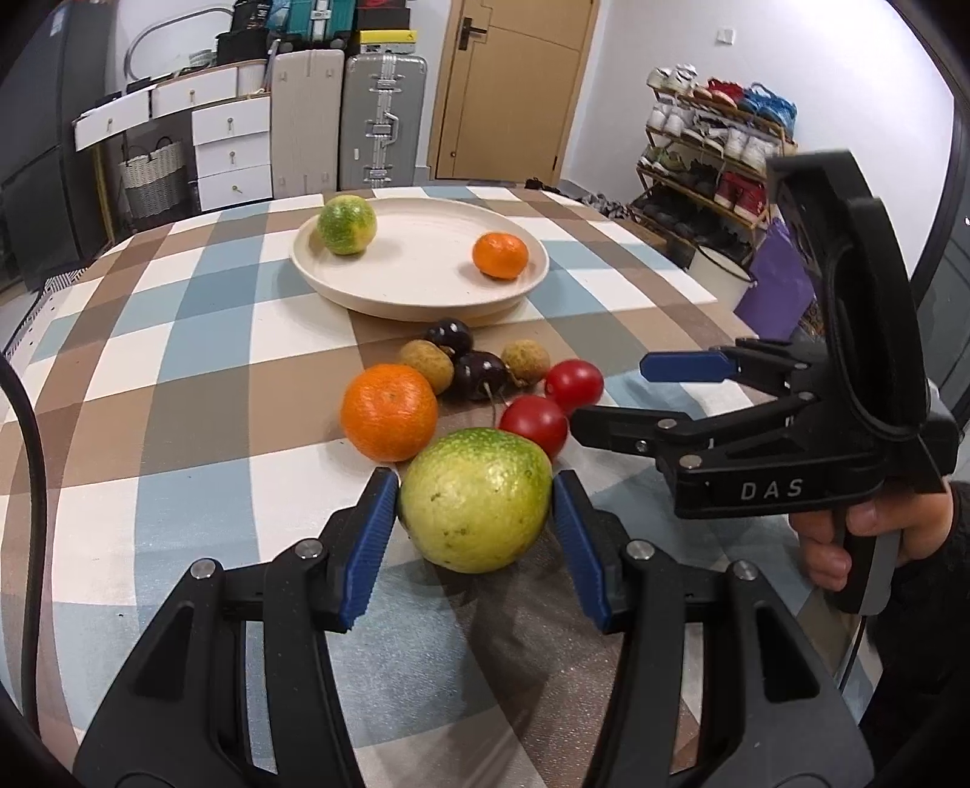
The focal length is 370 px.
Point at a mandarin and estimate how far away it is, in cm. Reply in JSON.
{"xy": [389, 411], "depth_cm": 13.7}
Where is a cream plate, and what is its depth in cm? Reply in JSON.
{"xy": [418, 291], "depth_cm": 25.1}
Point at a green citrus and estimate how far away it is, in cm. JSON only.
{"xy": [347, 225], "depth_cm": 24.3}
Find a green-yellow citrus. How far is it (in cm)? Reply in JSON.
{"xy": [475, 499], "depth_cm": 10.0}
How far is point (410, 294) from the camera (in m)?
0.25
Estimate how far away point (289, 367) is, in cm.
18.5
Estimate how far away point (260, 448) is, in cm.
14.7
